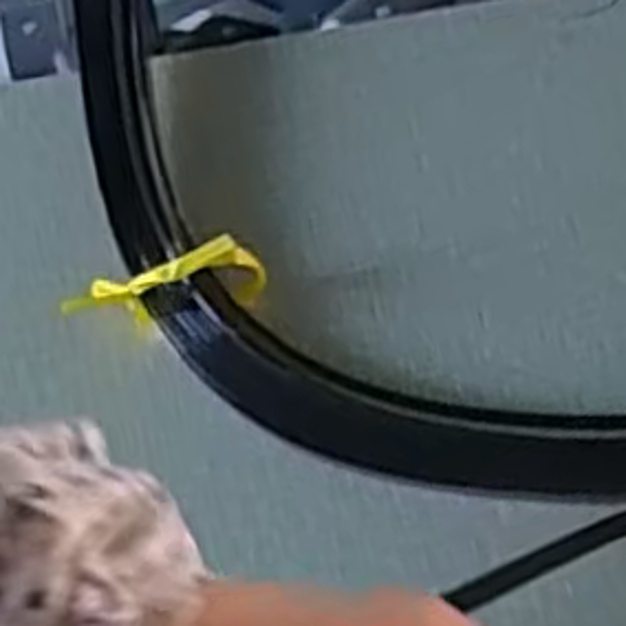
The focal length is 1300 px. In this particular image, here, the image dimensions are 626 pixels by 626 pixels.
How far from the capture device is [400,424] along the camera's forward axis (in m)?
0.601

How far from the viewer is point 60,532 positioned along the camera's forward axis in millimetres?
274

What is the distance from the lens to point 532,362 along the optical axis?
62.5 centimetres

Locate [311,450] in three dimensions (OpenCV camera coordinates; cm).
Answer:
(0.0, 6.4, 61.0)

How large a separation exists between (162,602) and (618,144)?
0.463 metres

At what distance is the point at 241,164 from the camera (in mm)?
676

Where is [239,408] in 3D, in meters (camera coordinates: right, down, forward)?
(-0.034, 0.045, 0.621)

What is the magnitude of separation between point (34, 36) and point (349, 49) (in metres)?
0.254

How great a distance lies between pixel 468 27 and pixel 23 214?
9.99 inches

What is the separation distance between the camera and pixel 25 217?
2.273ft

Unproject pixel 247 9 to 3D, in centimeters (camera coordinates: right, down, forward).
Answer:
(-4.3, -20.4, 90.8)

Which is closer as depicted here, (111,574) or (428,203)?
(111,574)

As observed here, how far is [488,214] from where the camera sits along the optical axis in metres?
0.663

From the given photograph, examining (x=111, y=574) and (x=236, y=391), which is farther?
(x=236, y=391)

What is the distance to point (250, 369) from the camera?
0.617 m

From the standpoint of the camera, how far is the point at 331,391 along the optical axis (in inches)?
23.93

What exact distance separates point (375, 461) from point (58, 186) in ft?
0.743

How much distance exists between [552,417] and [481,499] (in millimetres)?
50

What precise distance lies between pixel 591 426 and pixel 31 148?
0.323 meters

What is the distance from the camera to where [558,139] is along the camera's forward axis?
0.677m
